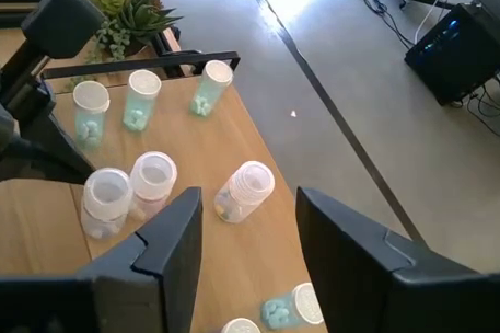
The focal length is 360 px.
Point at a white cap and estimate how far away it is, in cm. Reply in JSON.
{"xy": [307, 308], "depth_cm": 23.6}
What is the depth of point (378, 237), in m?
0.071
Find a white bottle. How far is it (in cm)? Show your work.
Position in the image: (250, 186)
Edges: (229, 178), (257, 206)
Size in pixels = sqrt((257 - 229)**2 + (206 - 178)**2) = 40 px
True size ~ 3.2 cm
Distance = focal length * true size / size in pixels = 360 * 3.2 / 40 = 28.8 cm
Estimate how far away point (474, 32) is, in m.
2.202
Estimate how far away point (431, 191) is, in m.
1.956
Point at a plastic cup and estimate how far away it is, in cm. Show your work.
Position in the image: (91, 95)
Edges: (76, 115), (104, 115)
Size in pixels = 104 - 76 = 28 px
True size ~ 2.2 cm
Distance = focal length * true size / size in pixels = 360 * 2.2 / 28 = 28.3 cm
